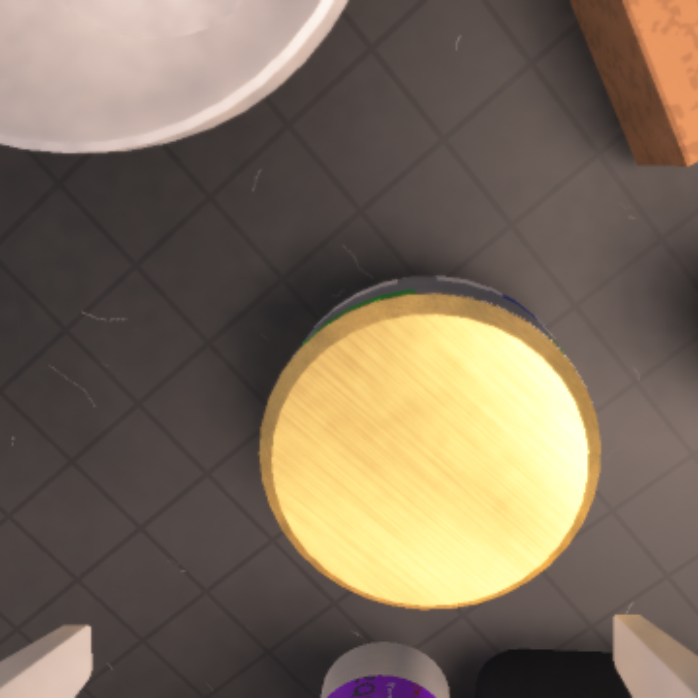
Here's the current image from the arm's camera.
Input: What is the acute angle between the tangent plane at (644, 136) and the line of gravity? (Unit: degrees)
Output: 0
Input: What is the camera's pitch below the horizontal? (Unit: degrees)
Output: 73
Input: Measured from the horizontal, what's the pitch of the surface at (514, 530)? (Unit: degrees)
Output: 0
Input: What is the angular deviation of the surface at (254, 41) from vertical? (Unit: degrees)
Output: 46
